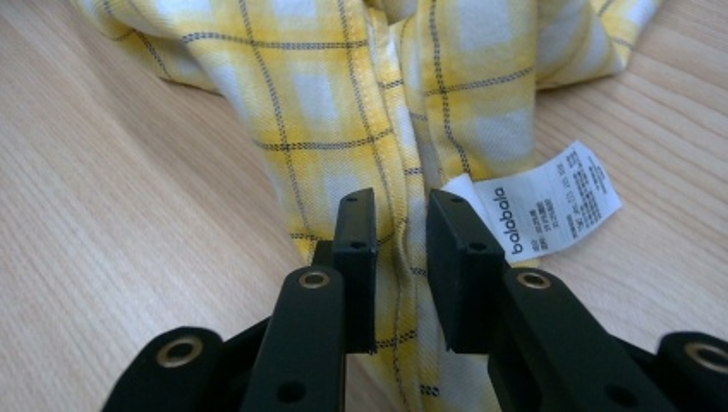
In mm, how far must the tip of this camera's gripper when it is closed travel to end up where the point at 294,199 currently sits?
32

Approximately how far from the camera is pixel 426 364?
85 mm

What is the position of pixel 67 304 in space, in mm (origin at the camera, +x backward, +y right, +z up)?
(-112, -89, -30)

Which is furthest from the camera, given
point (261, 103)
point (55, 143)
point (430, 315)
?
point (55, 143)

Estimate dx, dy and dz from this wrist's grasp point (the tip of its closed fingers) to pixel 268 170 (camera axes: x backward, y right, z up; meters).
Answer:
(-0.005, -0.039, 0.018)

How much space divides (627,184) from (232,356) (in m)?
0.127

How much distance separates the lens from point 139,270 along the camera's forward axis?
11.6cm

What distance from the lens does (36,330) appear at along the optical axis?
0.109m

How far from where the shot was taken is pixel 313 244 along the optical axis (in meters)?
0.114

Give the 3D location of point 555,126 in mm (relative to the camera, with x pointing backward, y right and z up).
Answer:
(-132, 68, 28)

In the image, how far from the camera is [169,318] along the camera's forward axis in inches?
4.28

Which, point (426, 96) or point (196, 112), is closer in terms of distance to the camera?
point (426, 96)

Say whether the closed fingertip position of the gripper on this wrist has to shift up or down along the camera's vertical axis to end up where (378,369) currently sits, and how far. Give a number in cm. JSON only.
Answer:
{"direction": "down", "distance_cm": 3.2}

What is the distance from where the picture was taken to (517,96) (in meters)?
0.110

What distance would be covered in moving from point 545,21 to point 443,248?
3.31 inches

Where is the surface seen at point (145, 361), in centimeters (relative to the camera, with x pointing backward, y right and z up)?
(-5.5, -3.2, -2.3)

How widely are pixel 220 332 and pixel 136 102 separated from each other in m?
0.099

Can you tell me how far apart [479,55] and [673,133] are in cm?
7.9

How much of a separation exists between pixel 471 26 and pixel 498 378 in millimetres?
91

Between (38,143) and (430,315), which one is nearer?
(430,315)

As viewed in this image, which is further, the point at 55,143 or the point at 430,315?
the point at 55,143

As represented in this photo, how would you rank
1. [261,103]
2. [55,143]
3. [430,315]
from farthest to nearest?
[55,143] → [261,103] → [430,315]

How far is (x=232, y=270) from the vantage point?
0.114 metres

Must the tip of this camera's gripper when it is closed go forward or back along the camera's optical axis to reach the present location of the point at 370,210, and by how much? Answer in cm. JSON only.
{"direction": "back", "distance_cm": 2.4}

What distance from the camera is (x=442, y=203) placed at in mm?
89

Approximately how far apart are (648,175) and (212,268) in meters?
0.143

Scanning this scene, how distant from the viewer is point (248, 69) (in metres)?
0.113
